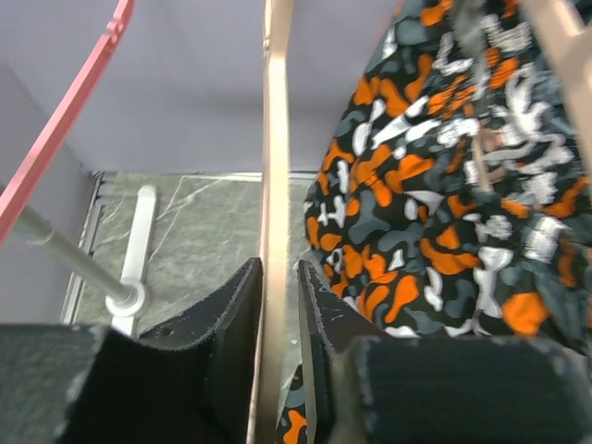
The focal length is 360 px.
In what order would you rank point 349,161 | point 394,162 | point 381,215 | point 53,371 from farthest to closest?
1. point 349,161
2. point 381,215
3. point 394,162
4. point 53,371

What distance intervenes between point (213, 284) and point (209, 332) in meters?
0.51

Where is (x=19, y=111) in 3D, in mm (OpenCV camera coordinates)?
(-347, -142, 451)

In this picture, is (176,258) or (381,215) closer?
(381,215)

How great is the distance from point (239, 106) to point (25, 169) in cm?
31.6

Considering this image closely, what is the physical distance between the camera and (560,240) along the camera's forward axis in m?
0.17

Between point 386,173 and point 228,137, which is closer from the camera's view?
point 386,173

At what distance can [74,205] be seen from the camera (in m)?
0.58

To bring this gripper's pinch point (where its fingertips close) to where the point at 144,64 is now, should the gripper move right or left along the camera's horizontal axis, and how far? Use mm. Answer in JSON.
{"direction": "left", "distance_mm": 176}

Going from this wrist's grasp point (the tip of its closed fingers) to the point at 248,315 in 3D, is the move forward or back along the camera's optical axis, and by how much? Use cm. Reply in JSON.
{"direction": "back", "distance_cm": 3.6}

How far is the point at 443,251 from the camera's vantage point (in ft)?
0.85

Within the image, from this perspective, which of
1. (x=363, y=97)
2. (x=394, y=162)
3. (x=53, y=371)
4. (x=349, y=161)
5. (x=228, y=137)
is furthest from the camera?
(x=228, y=137)

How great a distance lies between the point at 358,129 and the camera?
432mm

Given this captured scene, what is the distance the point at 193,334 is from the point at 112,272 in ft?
1.82

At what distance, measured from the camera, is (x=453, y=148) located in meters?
0.26

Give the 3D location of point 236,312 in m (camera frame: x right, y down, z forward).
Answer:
(-0.015, 0.022, 0.092)

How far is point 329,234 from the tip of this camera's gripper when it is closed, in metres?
0.36

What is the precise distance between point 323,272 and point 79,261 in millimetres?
341

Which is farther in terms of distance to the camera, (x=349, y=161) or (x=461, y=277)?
(x=349, y=161)

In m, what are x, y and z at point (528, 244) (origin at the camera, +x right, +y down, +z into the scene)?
(0.120, 0.010, 0.183)

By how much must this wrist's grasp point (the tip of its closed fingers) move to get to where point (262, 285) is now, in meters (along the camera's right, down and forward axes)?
(-0.006, 0.005, -0.018)

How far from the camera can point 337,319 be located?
0.284 feet

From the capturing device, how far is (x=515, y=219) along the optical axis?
19.2 centimetres

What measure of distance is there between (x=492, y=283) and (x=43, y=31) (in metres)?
0.49

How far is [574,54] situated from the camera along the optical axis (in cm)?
17.6

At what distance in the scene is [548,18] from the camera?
0.19 metres
